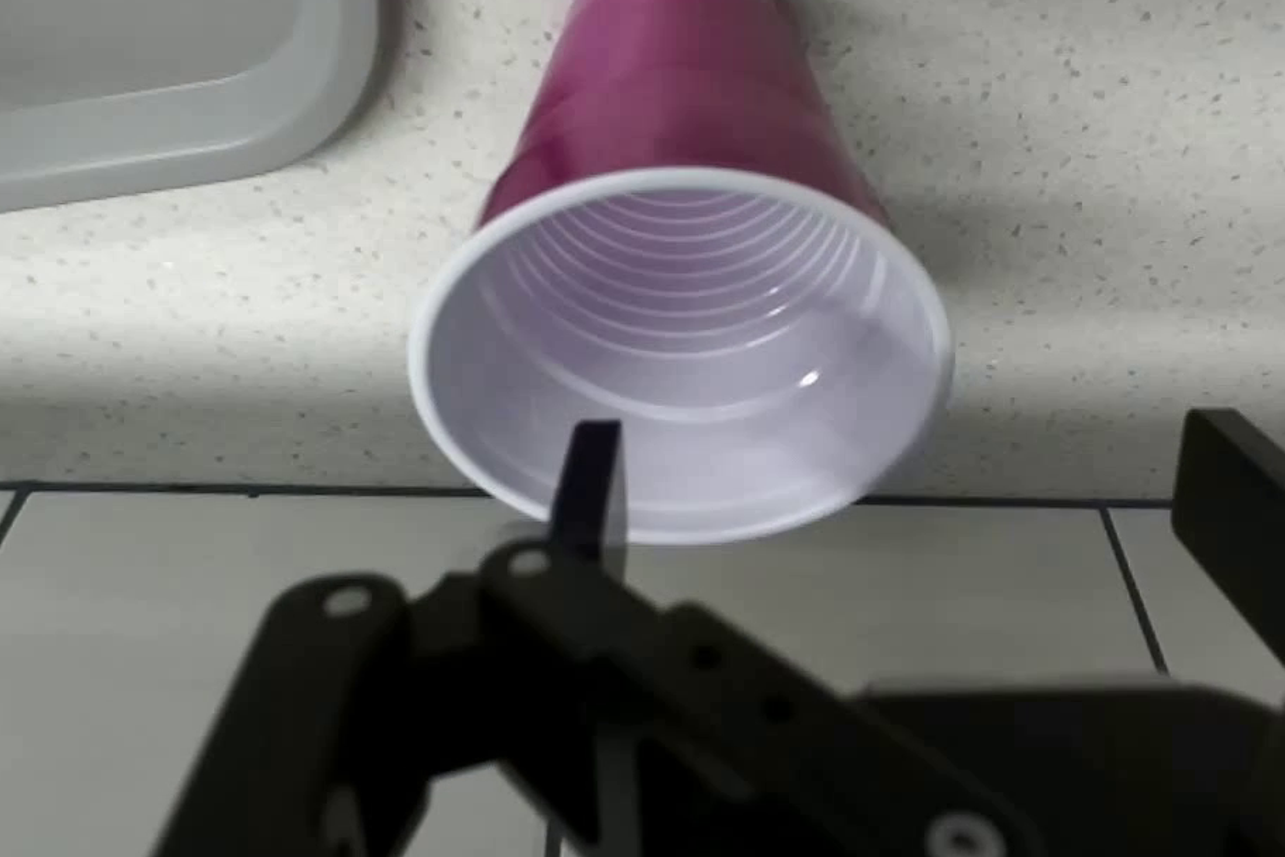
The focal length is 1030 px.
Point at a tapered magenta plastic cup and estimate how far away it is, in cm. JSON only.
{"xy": [682, 291], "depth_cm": 23.1}
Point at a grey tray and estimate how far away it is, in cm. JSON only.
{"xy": [88, 11], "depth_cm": 24.7}
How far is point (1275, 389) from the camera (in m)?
0.36
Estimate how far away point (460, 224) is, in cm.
29.9
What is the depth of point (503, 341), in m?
0.20
